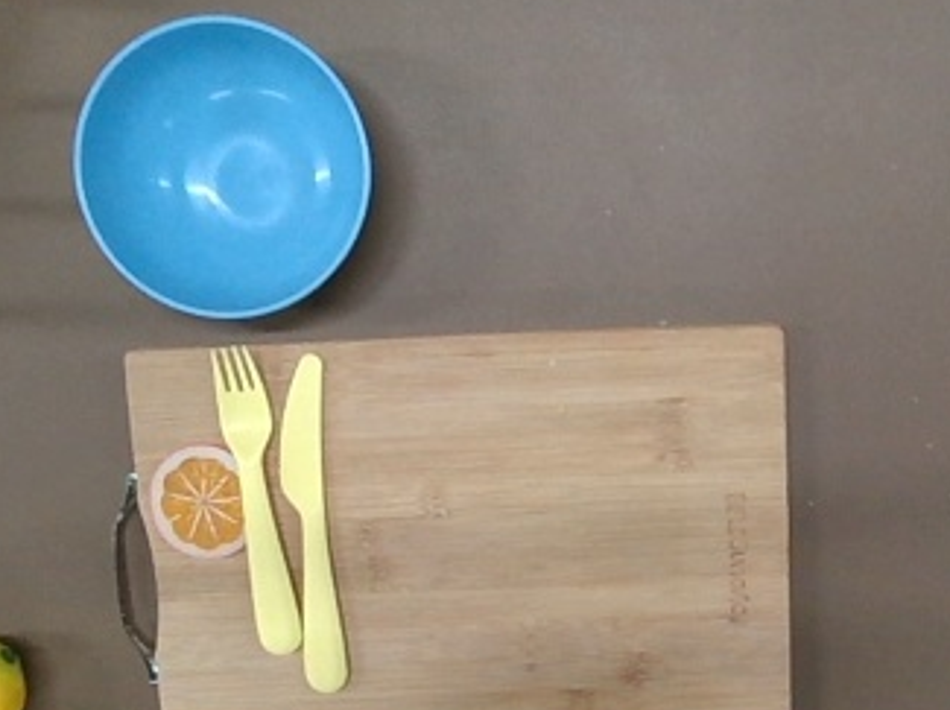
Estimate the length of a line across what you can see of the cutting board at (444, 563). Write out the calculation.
Physical size ≈ 32.2 cm
Edges: (157, 574), (788, 551)
Apparent size = √((788 − 157)² + (574 − 551)²) = 631 px
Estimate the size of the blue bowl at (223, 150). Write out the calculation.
Physical size ≈ 13.6 cm
Edges: (222, 16), (222, 317)
Apparent size = 317 − 16 = 301 px
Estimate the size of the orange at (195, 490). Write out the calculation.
Physical size ≈ 5.7 cm
Edges: (195, 445), (195, 556)
Apparent size = 556 − 445 = 111 px
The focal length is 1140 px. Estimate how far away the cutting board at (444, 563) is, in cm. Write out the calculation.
Depth = focal length × physical size ÷ apparent size = 1140 × 32.2 ÷ 631 = 58.2 cm
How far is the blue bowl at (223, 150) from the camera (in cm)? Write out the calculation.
Depth = focal length × physical size ÷ apparent size = 1140 × 13.6 ÷ 301 = 51.5 cm
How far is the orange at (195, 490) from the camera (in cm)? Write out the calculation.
Depth = focal length × physical size ÷ apparent size = 1140 × 5.7 ÷ 111 = 58.5 cm
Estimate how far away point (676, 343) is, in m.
0.56
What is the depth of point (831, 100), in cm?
56.0
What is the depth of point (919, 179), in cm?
56.5
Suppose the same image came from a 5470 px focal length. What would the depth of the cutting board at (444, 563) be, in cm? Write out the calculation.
Depth = focal length × physical size ÷ apparent size = 5470 × 32.2 ÷ 631 = 279.1 cm
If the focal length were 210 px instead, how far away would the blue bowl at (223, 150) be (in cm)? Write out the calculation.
Depth = focal length × physical size ÷ apparent size = 210 × 13.6 ÷ 301 = 9.5 cm
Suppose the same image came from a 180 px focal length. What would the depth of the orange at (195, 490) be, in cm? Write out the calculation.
Depth = focal length × physical size ÷ apparent size = 180 × 5.7 ÷ 111 = 9.2 cm
